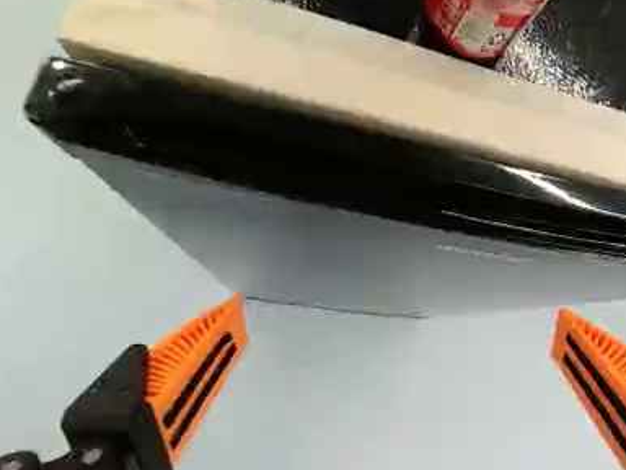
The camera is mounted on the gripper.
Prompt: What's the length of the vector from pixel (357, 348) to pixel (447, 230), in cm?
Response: About 77.2 cm

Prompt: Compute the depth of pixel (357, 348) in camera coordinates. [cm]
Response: About 94.0 cm

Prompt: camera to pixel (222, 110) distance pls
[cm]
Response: About 20.7 cm

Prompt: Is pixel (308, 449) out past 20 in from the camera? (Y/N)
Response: Y

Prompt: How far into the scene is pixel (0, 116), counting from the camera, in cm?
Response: About 99.6 cm

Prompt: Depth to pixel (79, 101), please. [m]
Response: About 0.200 m

